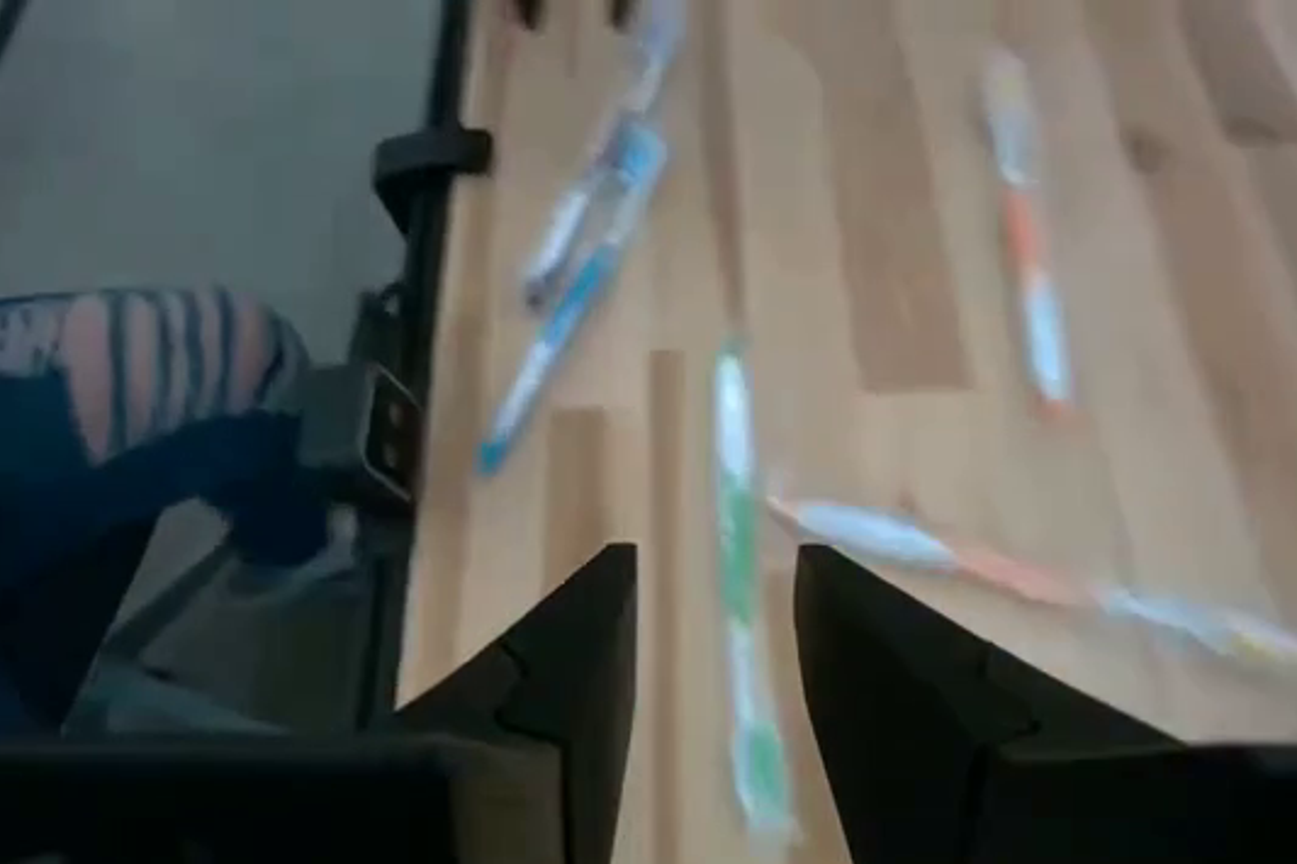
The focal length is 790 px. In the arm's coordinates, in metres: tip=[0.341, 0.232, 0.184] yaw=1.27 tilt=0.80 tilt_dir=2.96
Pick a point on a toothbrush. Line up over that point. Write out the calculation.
Toothbrush: pixel (646, 154)
Where the gripper would land: (743, 714)
Offset right in the image ≈ -0.033 m
Offset up in the image ≈ 0.262 m
Image right, in the arm's axes = (cos(yaw), sin(yaw)) = (cos(1.27), sin(1.27)) = (0.296, 0.955)
Image up, in the arm's axes = (-sin(yaw), cos(yaw)) = (-0.955, 0.296)
Move = offset right × image right + offset up × image up = -0.033 × (0.296, 0.955) + 0.262 × (-0.955, 0.296) = (-0.260, 0.046) m
Goal = tip + move = (0.341, 0.232) + (-0.260, 0.046) = (0.081, 0.278) m
Distance to move = √((-0.260)² + 0.046²) = 0.264 m
Lined up before moving (within 0.02 m)? 0.264 ≥ 0.02, so no
